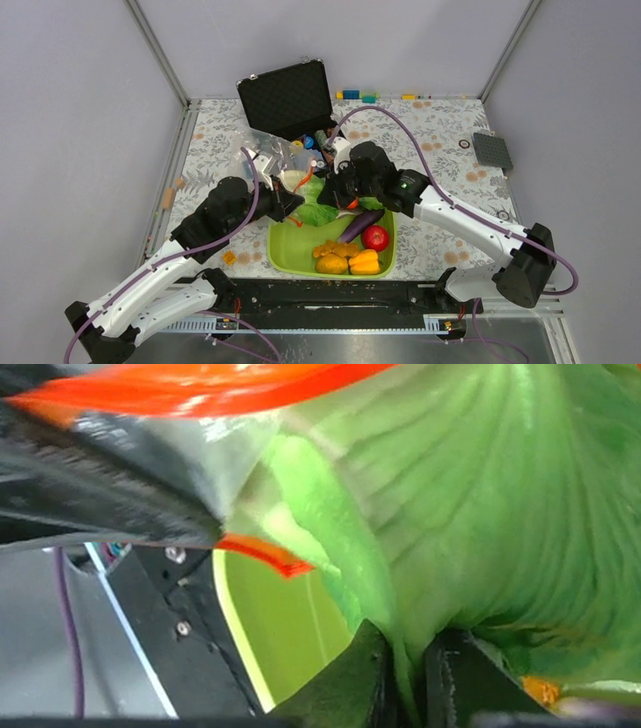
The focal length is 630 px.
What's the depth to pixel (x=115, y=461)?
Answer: It's 12.6 centimetres away.
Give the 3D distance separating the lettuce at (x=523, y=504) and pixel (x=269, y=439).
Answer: My estimate is 4.9 centimetres.
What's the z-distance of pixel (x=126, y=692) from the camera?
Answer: The depth is 49.8 centimetres.
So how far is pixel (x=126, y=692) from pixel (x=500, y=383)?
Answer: They're about 44.6 centimetres apart.
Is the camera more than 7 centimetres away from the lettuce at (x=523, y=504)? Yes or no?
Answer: yes
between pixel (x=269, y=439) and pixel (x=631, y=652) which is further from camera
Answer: Pixel (x=631, y=652) is the farther one.
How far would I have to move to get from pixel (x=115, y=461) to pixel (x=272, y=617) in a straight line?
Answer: approx 24.1 centimetres
